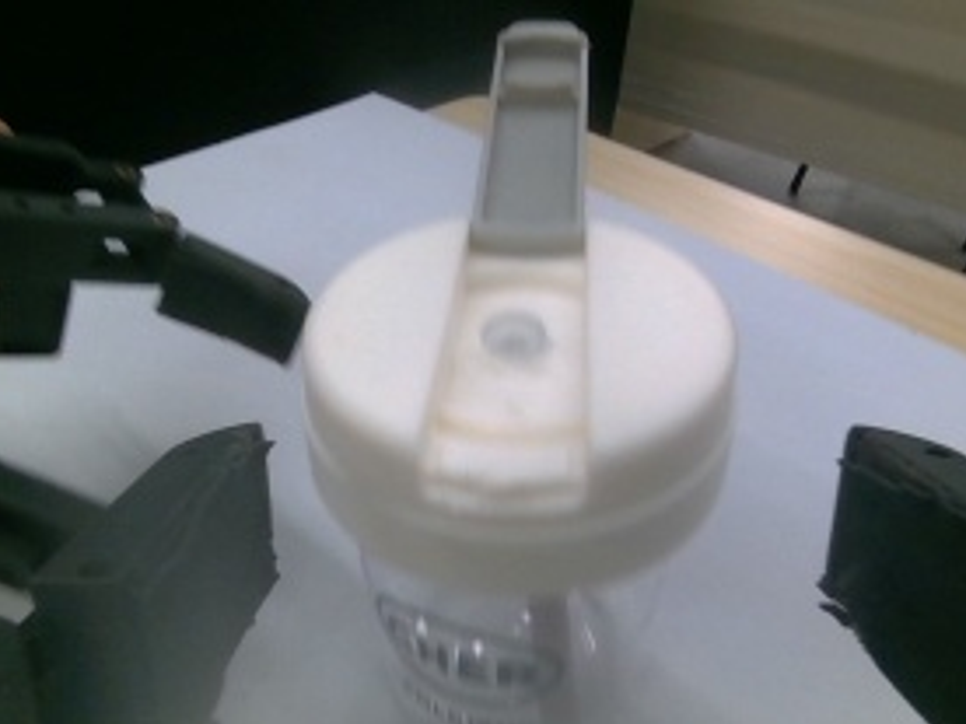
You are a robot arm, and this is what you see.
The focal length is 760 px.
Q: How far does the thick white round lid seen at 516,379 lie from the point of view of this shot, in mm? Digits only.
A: 125
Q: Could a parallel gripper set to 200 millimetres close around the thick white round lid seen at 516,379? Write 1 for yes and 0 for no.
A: 1
